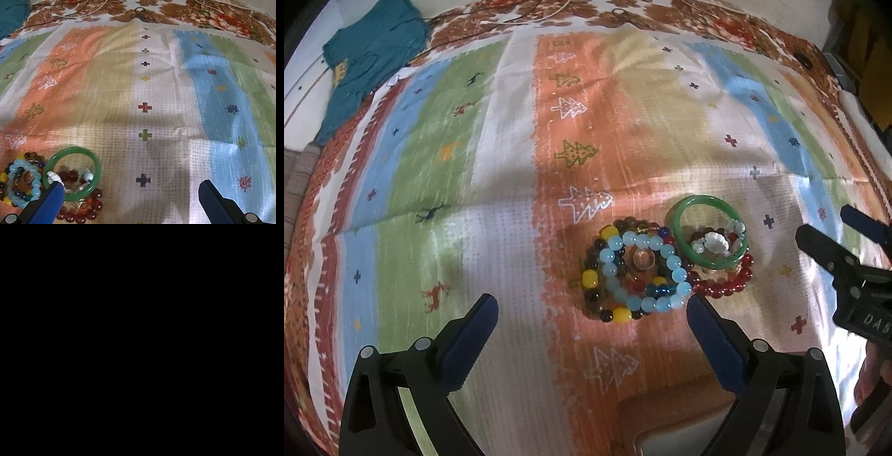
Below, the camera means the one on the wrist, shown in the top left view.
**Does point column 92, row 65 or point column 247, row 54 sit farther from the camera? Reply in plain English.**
Between point column 247, row 54 and point column 92, row 65, the one that lies farther from the camera is point column 247, row 54.

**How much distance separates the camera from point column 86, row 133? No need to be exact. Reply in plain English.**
The range from the camera to point column 86, row 133 is 21 centimetres.

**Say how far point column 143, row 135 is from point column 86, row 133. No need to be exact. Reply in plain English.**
The Euclidean distance from point column 143, row 135 to point column 86, row 133 measures 7 centimetres.

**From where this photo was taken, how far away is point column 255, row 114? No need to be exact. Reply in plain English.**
In camera coordinates, point column 255, row 114 has a depth of 25 centimetres.

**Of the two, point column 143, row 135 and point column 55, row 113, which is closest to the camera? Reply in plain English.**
Between point column 143, row 135 and point column 55, row 113, the one that comes first in depth is point column 143, row 135.

